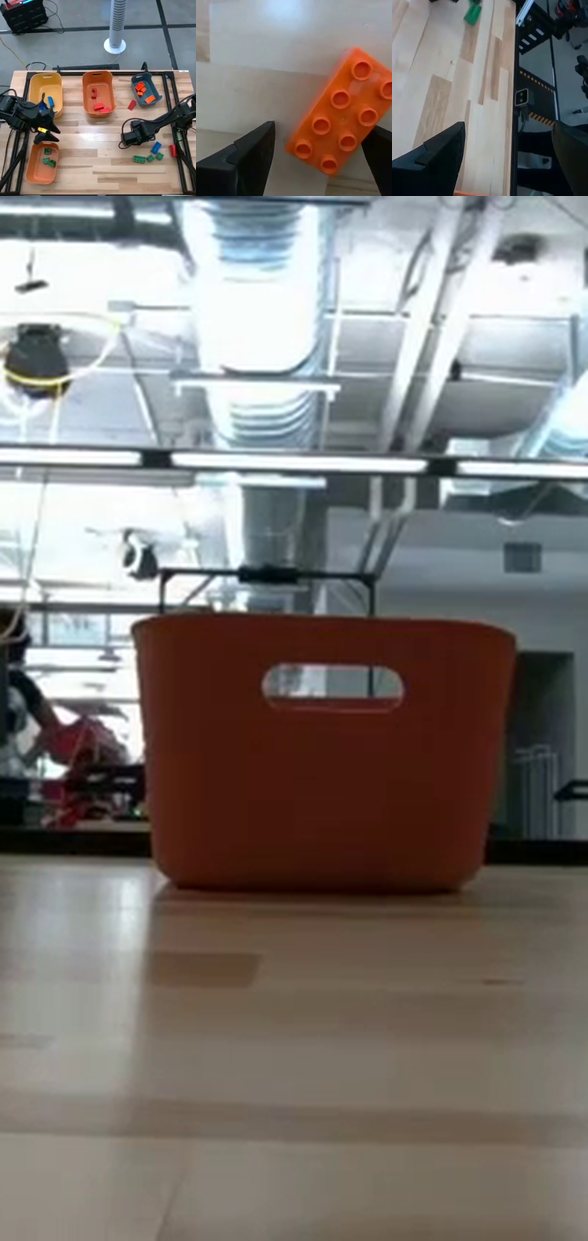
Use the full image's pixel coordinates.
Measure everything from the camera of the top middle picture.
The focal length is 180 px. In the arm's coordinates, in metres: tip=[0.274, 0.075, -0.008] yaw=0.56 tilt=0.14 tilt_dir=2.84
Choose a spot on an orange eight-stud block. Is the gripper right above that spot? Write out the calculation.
Orange eight-stud block: pixel (346, 111)
Going straight down, the gripper lands at: (317, 129)
Offset right in the image ≈ 0.013 m
Offset up in the image ≈ 0.020 m
Image right, in the arm's axes = (cos(yaw), sin(yaw)) = (cos(0.56), sin(0.56)) = (0.847, 0.531)
Image up, in the arm's axes = (-sin(yaw), cos(yaw)) = (-0.531, 0.847)
Move = offset right · image right + offset up · image up = 0.013 · (0.847, 0.531) + 0.020 · (-0.531, 0.847) = (0.000, 0.024) m
Target = tip + move = (0.274, 0.075) + (0.000, 0.024) = (0.274, 0.099) m
Distance to move = √(0.000² + 0.024²) = 0.024 m
Lined up (within 0.02 m)? 0.024 ≥ 0.02, so no
